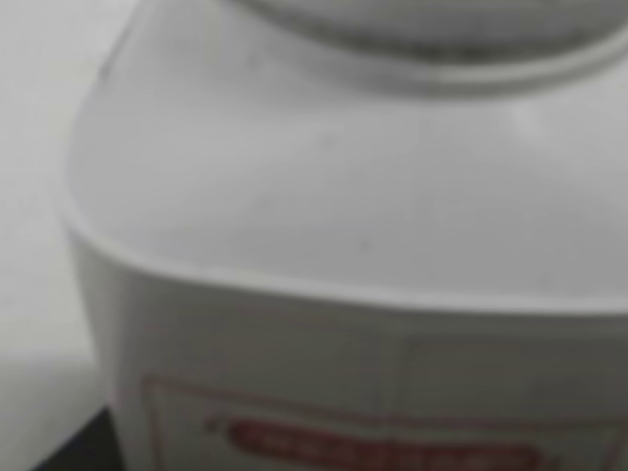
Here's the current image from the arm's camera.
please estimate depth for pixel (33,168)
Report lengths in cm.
19.4 cm
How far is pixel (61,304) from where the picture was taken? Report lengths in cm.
16.5 cm
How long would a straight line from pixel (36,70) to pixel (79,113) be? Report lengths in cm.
3.1 cm
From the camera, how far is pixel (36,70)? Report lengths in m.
0.223 m
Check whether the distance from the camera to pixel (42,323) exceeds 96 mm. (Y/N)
Y
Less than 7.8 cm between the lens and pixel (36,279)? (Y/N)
N
